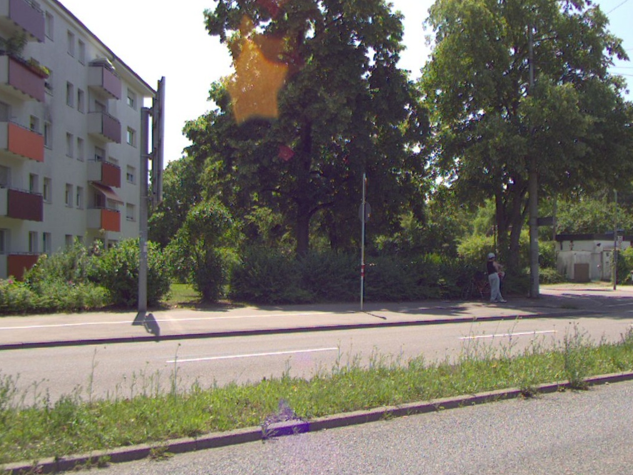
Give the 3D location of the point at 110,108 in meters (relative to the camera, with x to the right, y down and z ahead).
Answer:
(-13.91, -8.31, 41.11)

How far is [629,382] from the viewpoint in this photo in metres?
7.11

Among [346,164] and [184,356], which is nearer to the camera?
[184,356]

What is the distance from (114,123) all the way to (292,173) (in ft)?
44.7

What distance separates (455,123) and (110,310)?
62.6 feet

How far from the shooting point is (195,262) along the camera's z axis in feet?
60.9

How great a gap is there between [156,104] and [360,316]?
23.5ft

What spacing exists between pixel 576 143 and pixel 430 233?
29375mm

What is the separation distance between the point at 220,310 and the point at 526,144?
1360 centimetres

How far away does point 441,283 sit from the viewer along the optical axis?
23.3 metres

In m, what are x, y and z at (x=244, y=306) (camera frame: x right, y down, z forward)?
(-1.96, 1.82, 16.61)

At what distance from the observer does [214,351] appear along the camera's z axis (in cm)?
963

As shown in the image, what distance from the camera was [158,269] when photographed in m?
17.4

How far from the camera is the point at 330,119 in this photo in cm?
2292

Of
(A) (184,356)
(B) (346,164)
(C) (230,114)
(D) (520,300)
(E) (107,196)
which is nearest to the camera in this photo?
(A) (184,356)

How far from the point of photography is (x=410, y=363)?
661cm

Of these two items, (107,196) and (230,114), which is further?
(107,196)

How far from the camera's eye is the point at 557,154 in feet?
75.2

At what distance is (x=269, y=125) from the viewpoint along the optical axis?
78.0 feet

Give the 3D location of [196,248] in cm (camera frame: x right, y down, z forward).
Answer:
(-380, 35, 1933)

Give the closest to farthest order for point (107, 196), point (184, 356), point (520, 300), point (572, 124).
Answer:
point (184, 356), point (520, 300), point (572, 124), point (107, 196)

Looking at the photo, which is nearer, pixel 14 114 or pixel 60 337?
pixel 60 337

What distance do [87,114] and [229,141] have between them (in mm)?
16046
